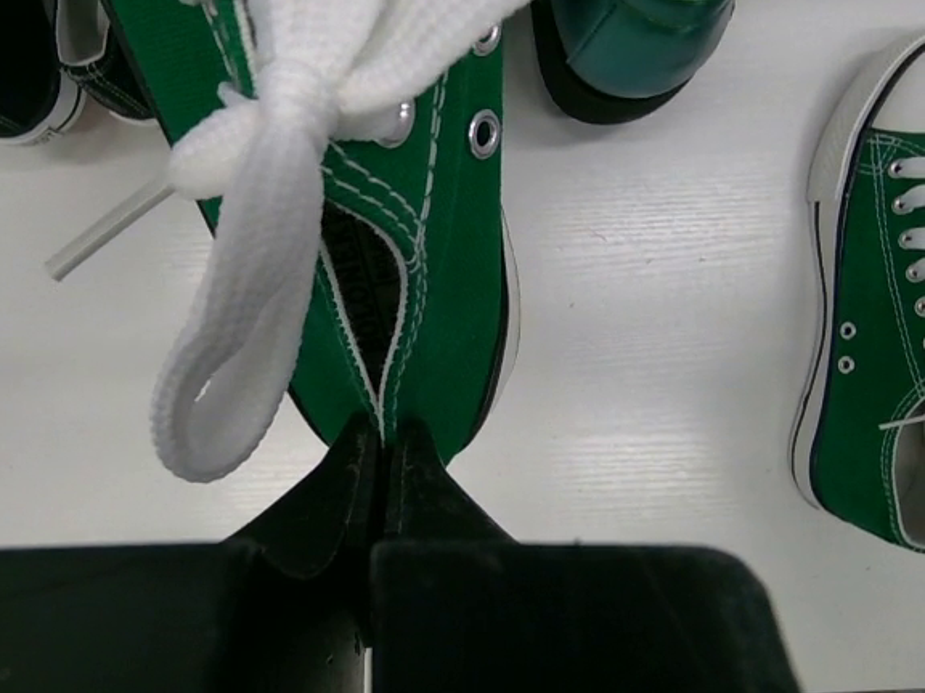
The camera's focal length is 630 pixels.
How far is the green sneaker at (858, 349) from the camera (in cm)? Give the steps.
Actual span ≈ 23.8 cm
Edge pixels: (858, 76), (858, 525)
Apparent span = 525 - 76 = 449 px
Distance = focal length · actual span / apparent span = 630 · 23.8 / 449 = 33.4 cm
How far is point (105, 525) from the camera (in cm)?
39.1
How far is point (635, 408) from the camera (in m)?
0.37
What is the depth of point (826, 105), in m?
0.34
